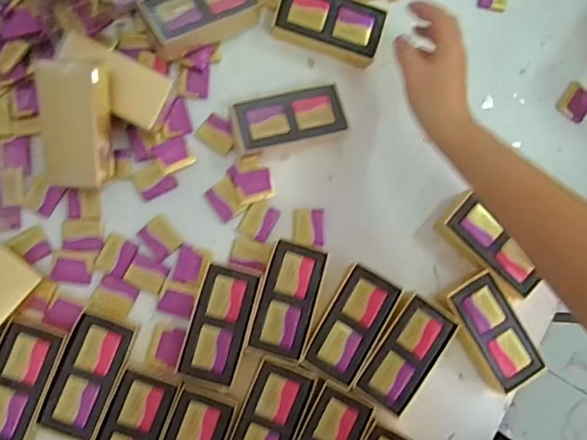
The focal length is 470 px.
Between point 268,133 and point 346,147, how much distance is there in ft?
0.314

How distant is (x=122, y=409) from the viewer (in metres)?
0.428

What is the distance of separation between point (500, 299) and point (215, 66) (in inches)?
15.32

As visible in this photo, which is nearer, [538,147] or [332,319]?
[332,319]

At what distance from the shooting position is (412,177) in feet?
1.722

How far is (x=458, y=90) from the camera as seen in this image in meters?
0.406

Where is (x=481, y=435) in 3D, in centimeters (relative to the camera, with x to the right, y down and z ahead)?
(19.4, 22.3, 49.1)

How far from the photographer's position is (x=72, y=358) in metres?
0.430

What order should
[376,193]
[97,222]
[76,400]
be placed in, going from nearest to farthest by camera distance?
[76,400] < [97,222] < [376,193]

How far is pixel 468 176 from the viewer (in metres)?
0.407

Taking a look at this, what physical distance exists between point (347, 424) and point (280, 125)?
30.3cm

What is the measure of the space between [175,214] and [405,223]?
0.252m

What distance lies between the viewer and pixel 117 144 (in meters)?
0.484

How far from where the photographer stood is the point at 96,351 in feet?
1.421

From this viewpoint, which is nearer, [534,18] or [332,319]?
[332,319]

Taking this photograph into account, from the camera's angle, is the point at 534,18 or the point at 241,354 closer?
the point at 241,354

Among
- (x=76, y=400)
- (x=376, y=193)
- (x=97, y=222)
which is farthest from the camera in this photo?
(x=376, y=193)

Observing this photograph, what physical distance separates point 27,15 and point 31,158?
14.5cm

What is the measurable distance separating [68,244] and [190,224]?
0.411 ft

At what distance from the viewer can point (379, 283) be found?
0.478 metres

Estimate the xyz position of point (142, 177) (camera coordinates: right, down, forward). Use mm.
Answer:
(-157, -44, 479)

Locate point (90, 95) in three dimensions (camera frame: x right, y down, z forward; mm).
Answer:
(-195, -120, 441)

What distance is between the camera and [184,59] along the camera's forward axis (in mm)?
506
